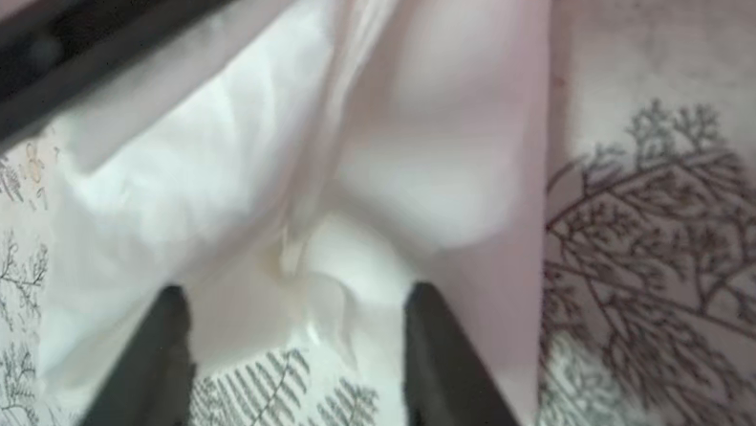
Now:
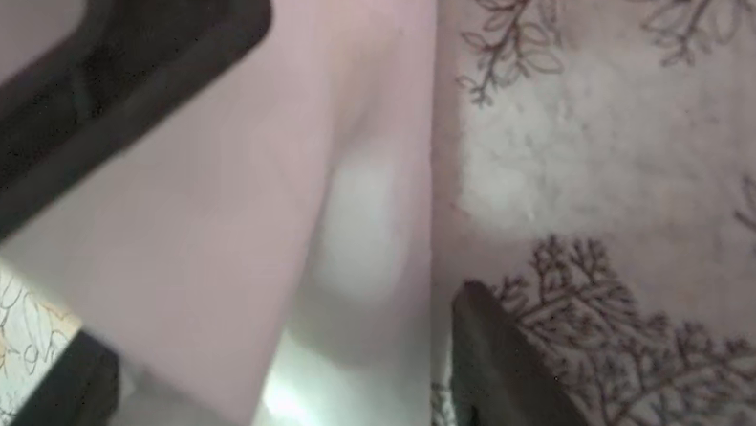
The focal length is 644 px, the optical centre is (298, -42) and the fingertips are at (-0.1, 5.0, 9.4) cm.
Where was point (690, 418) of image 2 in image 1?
out of view
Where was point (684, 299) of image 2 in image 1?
out of view
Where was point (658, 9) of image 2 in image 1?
out of view
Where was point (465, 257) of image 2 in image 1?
[557, 125]
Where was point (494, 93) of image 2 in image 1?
out of view
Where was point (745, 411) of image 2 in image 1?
out of view
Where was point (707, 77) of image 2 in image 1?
out of view
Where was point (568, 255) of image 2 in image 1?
[672, 121]
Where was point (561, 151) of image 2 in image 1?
[675, 12]
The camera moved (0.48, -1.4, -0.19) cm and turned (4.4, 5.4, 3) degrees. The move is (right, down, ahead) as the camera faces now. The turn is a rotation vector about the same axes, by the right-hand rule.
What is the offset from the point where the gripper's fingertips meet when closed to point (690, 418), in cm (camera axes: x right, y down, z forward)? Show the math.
In image 1: out of view, so can't triangulate
Depth ≈ 8.0 cm
Right of the camera ≈ 4.9 cm
Down from the camera ≈ 5.4 cm
From the fingertips = (right, down, depth) - fingertips = (4.9, 5.4, 8.0) - (-0.1, 5.0, 9.4) = (5.0, 0.4, -1.4) cm
Would the fingertips close on that exact spot? maybe
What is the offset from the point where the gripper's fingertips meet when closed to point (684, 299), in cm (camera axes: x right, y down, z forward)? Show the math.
In image 1: out of view, so can't triangulate
Depth ≈ 7.9 cm
Right of the camera ≈ 4.8 cm
Down from the camera ≈ 3.9 cm
From the fingertips = (right, down, depth) - fingertips = (4.8, 3.9, 7.9) - (-0.1, 5.0, 9.4) = (4.9, -1.1, -1.5) cm
Would the fingertips close on that exact spot? maybe
